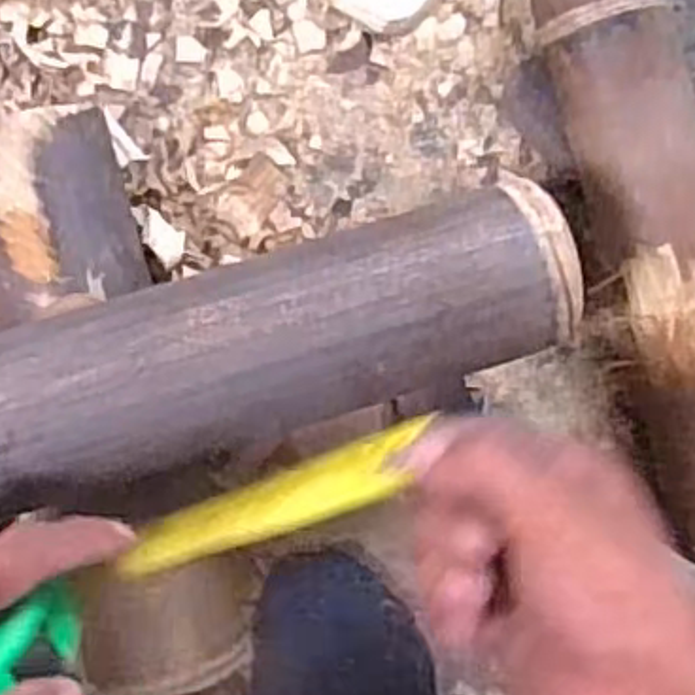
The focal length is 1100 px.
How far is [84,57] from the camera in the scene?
557 millimetres

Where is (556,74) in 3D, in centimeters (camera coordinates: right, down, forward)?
(10.6, -14.0, 57.0)

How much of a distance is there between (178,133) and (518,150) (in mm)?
185

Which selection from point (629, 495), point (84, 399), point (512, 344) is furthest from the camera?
point (512, 344)

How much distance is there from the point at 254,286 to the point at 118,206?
111mm

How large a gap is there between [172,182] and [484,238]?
0.178 metres

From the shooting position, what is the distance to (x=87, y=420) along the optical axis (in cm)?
44.9

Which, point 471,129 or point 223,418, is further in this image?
point 471,129

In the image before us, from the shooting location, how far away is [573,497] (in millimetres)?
397

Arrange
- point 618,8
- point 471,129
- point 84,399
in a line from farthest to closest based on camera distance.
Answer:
1. point 471,129
2. point 618,8
3. point 84,399

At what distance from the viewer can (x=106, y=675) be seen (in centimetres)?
50.7

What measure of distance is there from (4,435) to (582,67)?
33.5 cm

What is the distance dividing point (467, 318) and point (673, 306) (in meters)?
0.136

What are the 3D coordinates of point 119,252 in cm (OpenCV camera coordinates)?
(-11.0, -4.6, 51.9)

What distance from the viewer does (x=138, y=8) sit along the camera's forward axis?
567mm

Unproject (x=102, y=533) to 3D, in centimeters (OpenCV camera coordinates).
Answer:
(-9.0, 6.8, 40.0)

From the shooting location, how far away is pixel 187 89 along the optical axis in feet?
1.881

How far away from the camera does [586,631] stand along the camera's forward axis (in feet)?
1.285

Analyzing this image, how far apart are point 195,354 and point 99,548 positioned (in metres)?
0.097

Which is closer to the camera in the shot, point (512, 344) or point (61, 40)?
point (512, 344)

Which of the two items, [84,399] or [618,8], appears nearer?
[84,399]

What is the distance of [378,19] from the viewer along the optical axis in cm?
58.8

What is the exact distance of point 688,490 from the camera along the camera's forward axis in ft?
1.873
